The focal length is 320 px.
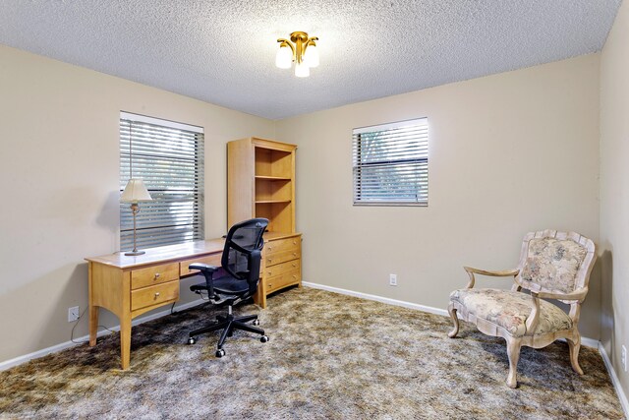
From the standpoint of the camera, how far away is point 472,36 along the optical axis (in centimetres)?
223

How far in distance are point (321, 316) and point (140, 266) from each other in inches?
69.6

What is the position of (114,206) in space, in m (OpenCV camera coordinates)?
(-1.84, -0.04, 2.92)

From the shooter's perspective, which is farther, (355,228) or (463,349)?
(355,228)

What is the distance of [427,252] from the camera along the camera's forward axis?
3.34 m

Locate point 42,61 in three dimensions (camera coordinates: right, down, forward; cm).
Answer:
(-213, -116, 248)

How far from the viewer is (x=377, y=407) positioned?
1834 mm

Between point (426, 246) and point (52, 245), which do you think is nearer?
point (52, 245)

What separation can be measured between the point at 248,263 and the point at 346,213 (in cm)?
163

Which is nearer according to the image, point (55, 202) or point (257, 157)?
point (55, 202)

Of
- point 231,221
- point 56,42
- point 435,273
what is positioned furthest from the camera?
point 231,221

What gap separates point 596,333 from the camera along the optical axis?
251cm

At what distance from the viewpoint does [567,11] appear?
1.92 m

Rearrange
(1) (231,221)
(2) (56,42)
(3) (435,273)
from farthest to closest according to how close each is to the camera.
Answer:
(1) (231,221), (3) (435,273), (2) (56,42)

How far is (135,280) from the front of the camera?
232 centimetres

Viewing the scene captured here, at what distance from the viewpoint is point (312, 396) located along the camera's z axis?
1935mm

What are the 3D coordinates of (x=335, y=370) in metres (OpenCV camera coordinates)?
(0.15, 1.13, 2.23)

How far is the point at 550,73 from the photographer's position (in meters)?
2.65

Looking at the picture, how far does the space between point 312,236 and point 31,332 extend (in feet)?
9.40

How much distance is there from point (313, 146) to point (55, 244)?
2.88 metres

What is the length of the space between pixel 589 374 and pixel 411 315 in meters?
1.41

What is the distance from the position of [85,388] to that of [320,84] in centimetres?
305

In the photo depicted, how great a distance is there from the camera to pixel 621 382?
188 cm
